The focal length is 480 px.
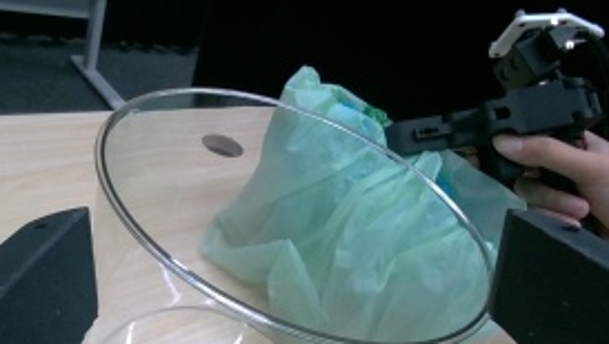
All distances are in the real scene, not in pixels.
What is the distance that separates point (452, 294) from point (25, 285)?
0.160 meters

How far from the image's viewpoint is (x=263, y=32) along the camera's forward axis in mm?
1474

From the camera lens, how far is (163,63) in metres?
2.653

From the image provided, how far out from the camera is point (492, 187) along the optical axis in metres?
0.348

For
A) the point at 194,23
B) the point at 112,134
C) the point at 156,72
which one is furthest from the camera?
the point at 194,23

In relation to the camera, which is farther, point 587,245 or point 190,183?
point 190,183

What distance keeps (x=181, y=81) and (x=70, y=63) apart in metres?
0.569

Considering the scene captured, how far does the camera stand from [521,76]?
371 mm

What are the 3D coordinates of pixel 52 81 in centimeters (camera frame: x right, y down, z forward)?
(-106.1, -38.6, 194.4)

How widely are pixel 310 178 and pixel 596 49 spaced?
24.0 cm

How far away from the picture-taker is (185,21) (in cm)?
282.8

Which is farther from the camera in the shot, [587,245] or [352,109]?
[352,109]

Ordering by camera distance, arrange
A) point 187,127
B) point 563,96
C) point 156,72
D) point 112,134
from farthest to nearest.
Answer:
point 156,72 > point 563,96 > point 187,127 > point 112,134

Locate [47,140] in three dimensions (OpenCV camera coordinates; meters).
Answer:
(-0.237, -0.029, 0.425)

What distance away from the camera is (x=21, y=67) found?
1.942 m

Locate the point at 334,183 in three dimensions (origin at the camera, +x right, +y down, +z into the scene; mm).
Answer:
(14, 6, 244)

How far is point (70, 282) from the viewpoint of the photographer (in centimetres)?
7.8

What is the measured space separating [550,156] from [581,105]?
3.8 centimetres

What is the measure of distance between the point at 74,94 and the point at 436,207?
6.588 ft

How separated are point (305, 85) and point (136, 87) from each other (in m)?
2.078

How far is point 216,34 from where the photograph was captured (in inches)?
60.62

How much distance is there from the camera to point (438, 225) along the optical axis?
0.710 ft

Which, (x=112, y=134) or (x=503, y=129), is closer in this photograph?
(x=112, y=134)
